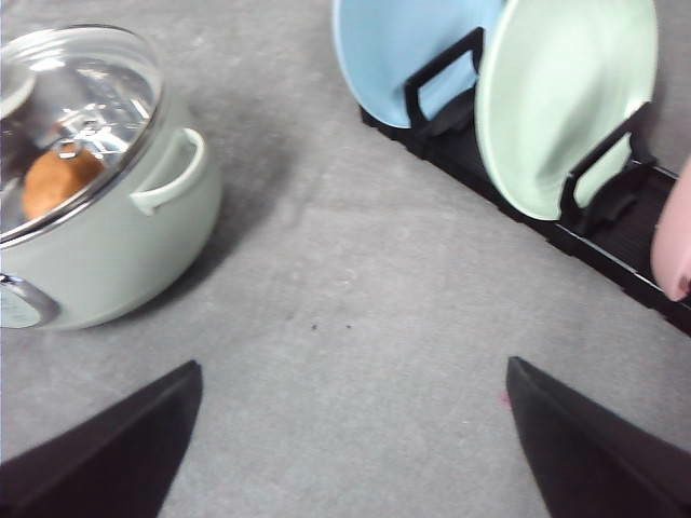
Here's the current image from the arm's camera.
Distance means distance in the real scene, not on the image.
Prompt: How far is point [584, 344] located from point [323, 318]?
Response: Looks like 205 millimeters.

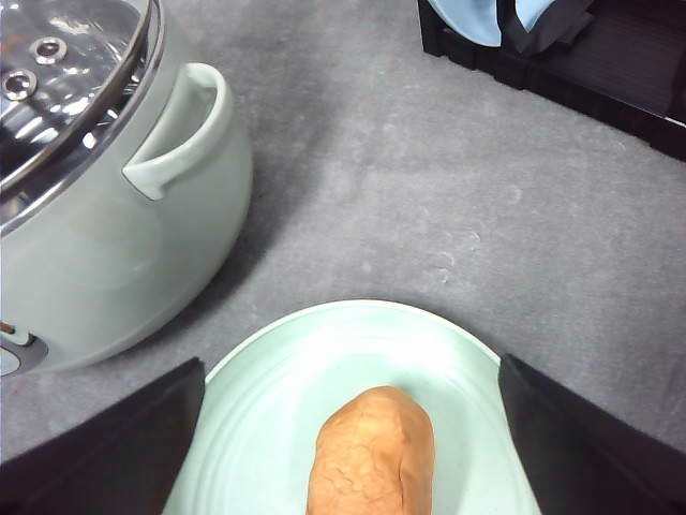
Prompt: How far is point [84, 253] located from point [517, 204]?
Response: Looks like 248 millimeters.

